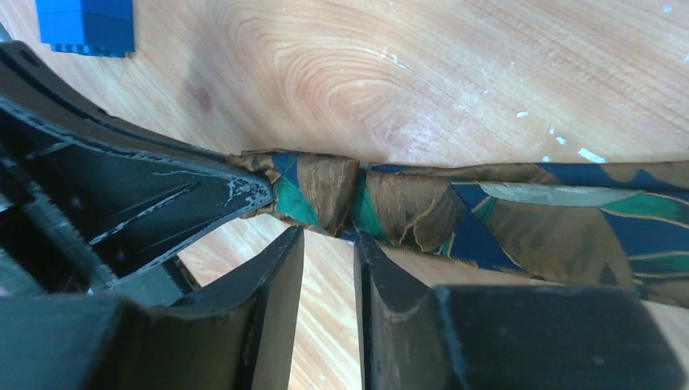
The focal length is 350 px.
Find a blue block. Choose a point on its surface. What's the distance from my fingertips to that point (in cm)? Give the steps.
Where the fingertips would meet: at (326, 235), depth ≈ 14.9 cm
Blue block: at (82, 32), depth ≈ 21.4 cm
Forward = object depth − fingertip depth = 21.4 − 14.9 = 6.5 cm
Right of the fingertips ≈ -15.4 cm
Down from the fingertips ≈ -11.7 cm
Distance = √(forward² + right² + down²) = √(6.5² + (-15.4)² + (-11.7)²) = 20.4 cm
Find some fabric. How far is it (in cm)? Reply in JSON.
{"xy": [578, 223], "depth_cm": 10.8}
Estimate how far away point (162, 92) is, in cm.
23.3
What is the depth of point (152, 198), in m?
0.155
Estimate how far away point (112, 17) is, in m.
0.225
